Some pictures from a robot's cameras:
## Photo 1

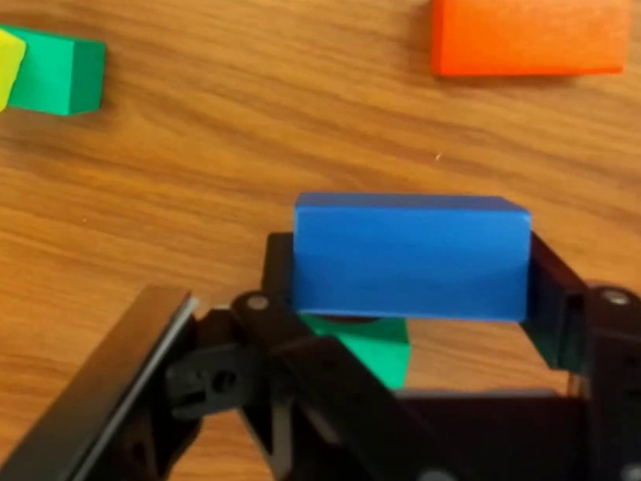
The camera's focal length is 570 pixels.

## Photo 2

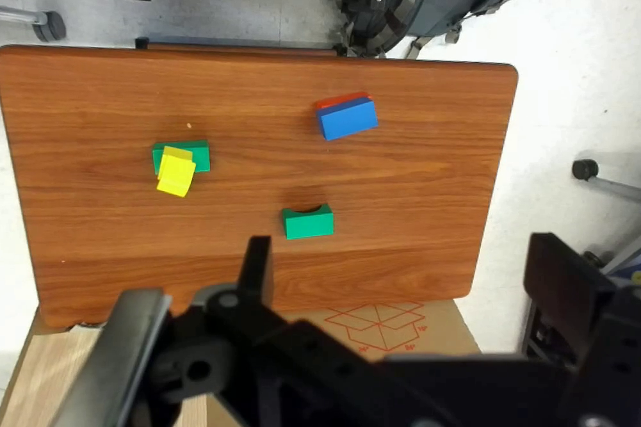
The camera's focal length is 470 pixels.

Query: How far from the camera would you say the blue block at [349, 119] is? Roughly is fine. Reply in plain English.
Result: The depth is 55 cm.
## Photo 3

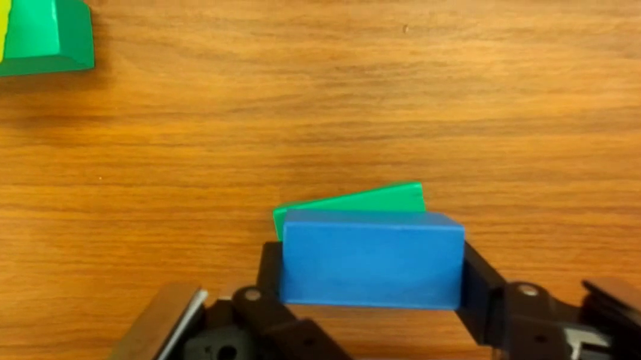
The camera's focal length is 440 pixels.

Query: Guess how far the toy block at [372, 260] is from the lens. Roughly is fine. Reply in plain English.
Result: Approximately 15 cm.
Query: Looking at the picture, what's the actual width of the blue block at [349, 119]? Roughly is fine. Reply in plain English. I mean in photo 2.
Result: 4 cm, roughly.
